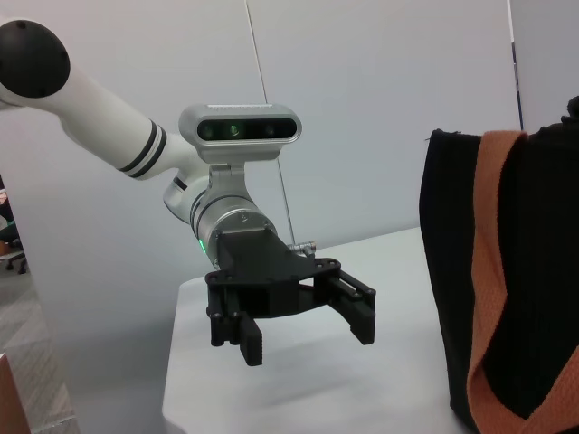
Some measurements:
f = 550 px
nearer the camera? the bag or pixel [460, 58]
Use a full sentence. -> Between pixel [460, 58] and the bag, the nearer to the camera turns out to be the bag.
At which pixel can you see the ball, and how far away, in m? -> No ball in view, so I can't say.
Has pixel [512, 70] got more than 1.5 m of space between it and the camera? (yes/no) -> No.
